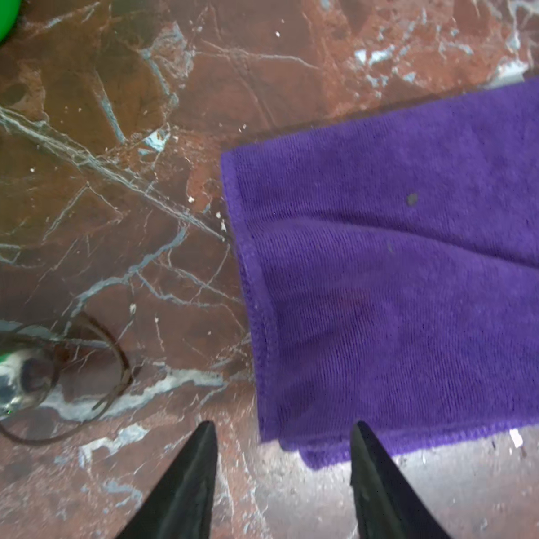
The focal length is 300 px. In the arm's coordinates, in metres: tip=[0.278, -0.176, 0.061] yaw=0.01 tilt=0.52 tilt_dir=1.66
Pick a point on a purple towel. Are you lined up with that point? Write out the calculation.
Purple towel: pixel (478, 242)
Spot straight below the gripper: (284, 398)
Gap right in the image ≈ 0.087 m
Gap up in the image ≈ 0.064 m
Image right, in the arm's axes = (cos(yaw), sin(yaw)) = (cos(0.01), sin(0.01)) = (1.000, 0.010)
Image up, in the arm's axes = (-sin(yaw), cos(yaw)) = (-0.010, 1.000)
Move = gap right · image right + gap up · image up = 0.087 · (1.000, 0.010) + 0.064 · (-0.010, 1.000) = (0.086, 0.065) m
Target = tip + move = (0.278, -0.176) + (0.086, 0.065) = (0.364, -0.111) m
Length of the move = √(0.086² + 0.065²) = 0.108 m
Lined up (within 0.02 m)? 0.108 ≥ 0.02, so no
